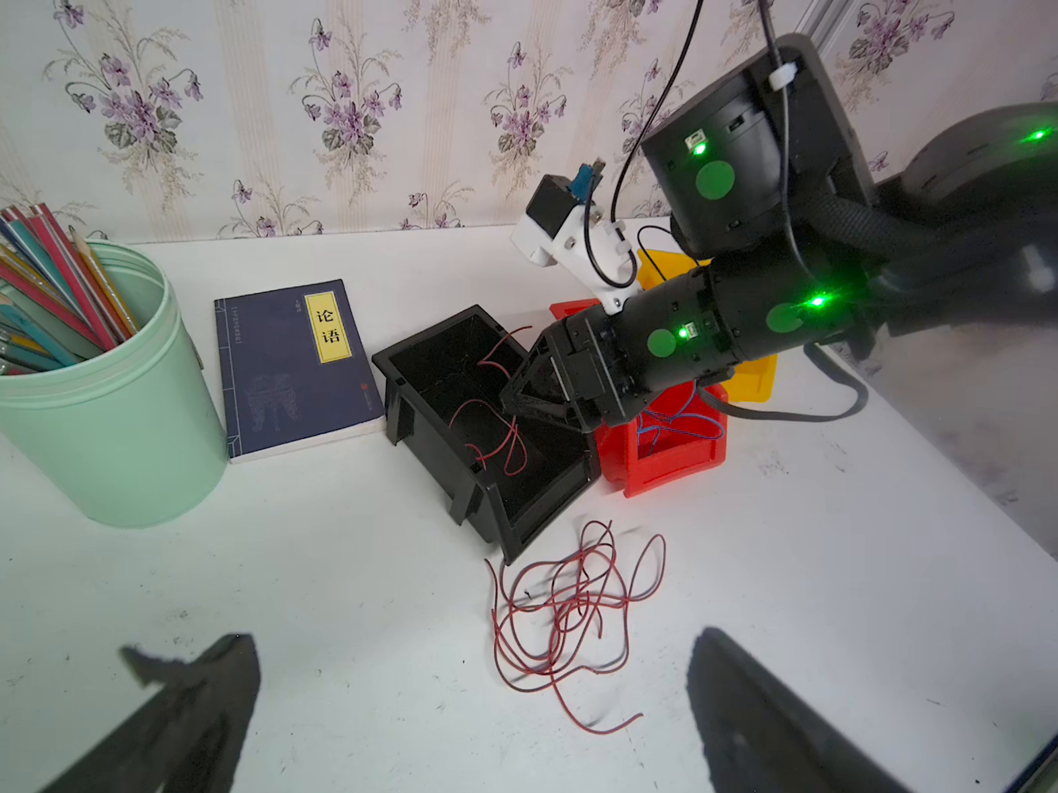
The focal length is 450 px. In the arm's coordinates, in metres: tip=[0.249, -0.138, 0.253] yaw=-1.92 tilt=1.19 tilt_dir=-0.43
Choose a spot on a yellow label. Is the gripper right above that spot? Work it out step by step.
Yellow label: at (323, 311)
Where the gripper would land: (392, 756)
Offset right in the image ≈ -0.114 m
Offset up in the image ≈ 0.350 m
Image right, in the arm's axes = (cos(yaw), sin(yaw)) = (cos(-1.92), sin(-1.92)) = (-0.342, -0.940)
Image up, in the arm's axes = (-sin(yaw), cos(yaw)) = (0.940, -0.342)
Move = offset right × image right + offset up × image up = -0.114 × (-0.342, -0.940) + 0.350 × (0.940, -0.342) = (0.368, -0.013) m
Target = tip + move = (0.249, -0.138) + (0.368, -0.013) = (0.617, -0.151) m
Length of the move = √(0.368² + (-0.013)²) = 0.368 m
Lined up (within 0.02 m)? 0.368 ≥ 0.02, so no
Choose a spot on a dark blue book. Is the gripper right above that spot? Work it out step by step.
Dark blue book: at (301, 397)
Where the gripper would land: (392, 756)
Offset right in the image ≈ -0.110 m
Offset up in the image ≈ 0.242 m
Image right, in the arm's axes = (cos(yaw), sin(yaw)) = (cos(-1.92), sin(-1.92)) = (-0.342, -0.940)
Image up, in the arm's axes = (-sin(yaw), cos(yaw)) = (0.940, -0.342)
Move = offset right × image right + offset up × image up = -0.110 × (-0.342, -0.940) + 0.242 × (0.940, -0.342) = (0.265, 0.021) m
Target = tip + move = (0.249, -0.138) + (0.265, 0.021) = (0.514, -0.117) m
Length of the move = √(0.265² + 0.021²) = 0.266 m
Lined up (within 0.02 m)? 0.266 ≥ 0.02, so no
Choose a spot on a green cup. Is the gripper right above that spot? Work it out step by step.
Green cup: at (114, 422)
Where the gripper would land: (392, 756)
Offset right in the image ≈ -0.176 m
Offset up in the image ≈ 0.130 m
Image right, in the arm's axes = (cos(yaw), sin(yaw)) = (cos(-1.92), sin(-1.92)) = (-0.342, -0.940)
Image up, in the arm's axes = (-sin(yaw), cos(yaw)) = (0.940, -0.342)
Move = offset right × image right + offset up × image up = -0.176 × (-0.342, -0.940) + 0.130 × (0.940, -0.342) = (0.182, 0.121) m
Target = tip + move = (0.249, -0.138) + (0.182, 0.121) = (0.431, -0.017) m
Length of the move = √(0.182² + 0.121²) = 0.219 m
Lined up (within 0.02 m)? 0.219 ≥ 0.02, so no
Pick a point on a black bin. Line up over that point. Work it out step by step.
Black bin: at (435, 375)
Where the gripper would land: (392, 756)
Offset right in the image ≈ 0.007 m
Offset up in the image ≈ 0.275 m
Image right, in the arm's axes = (cos(yaw), sin(yaw)) = (cos(-1.92), sin(-1.92)) = (-0.342, -0.940)
Image up, in the arm's axes = (-sin(yaw), cos(yaw)) = (0.940, -0.342)
Move = offset right × image right + offset up × image up = 0.007 × (-0.342, -0.940) + 0.275 × (0.940, -0.342) = (0.256, -0.101) m
Target = tip + move = (0.249, -0.138) + (0.256, -0.101) = (0.505, -0.239) m
Length of the move = √(0.256² + (-0.101)²) = 0.275 m
Lined up before the move (within 0.02 m)? 0.275 ≥ 0.02, so no
